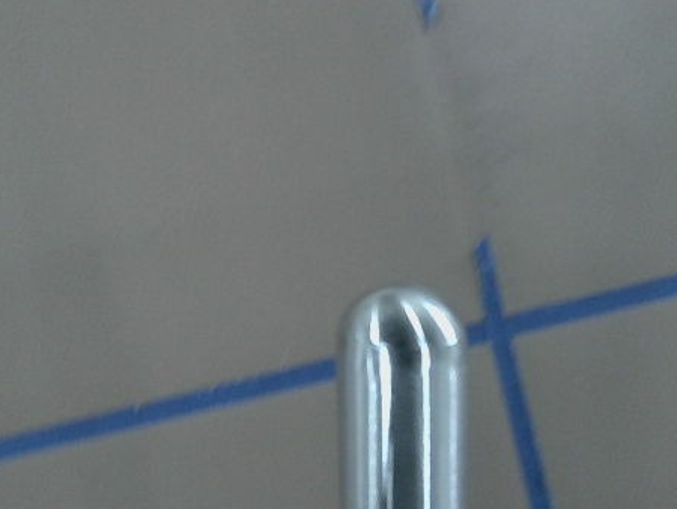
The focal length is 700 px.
Query: What is the depth value of the surface at (x=218, y=77) in metres?
Result: Depth: 0.361 meters.
Query: What's the range from the camera to the surface at (x=131, y=443) in metres?
Result: Roughly 0.322 meters from the viewpoint.
Query: I'm checking: the surface at (x=524, y=158) further than 0.8 meters from the camera? Return a boolean.
Result: False
Query: Checking: how far is the surface at (x=303, y=27) from my camera right now in metres?
Result: I'd estimate 0.365 meters.
Query: Estimate the camera's range to the surface at (x=441, y=267). Give it in metres.
Result: 0.334 meters.
Query: please estimate depth for the surface at (x=525, y=35)
Give it in metres.
Result: I'd say 0.358 meters.
